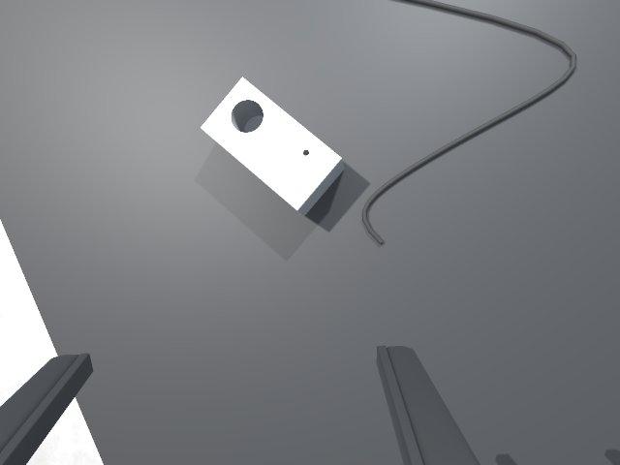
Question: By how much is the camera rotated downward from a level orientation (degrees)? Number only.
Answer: 82

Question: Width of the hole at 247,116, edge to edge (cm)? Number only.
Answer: 2.8

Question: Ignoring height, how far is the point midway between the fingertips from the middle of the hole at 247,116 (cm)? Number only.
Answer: 15.8

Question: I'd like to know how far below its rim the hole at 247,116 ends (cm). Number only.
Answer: 4.1

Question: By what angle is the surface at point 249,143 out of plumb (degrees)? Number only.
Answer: 90

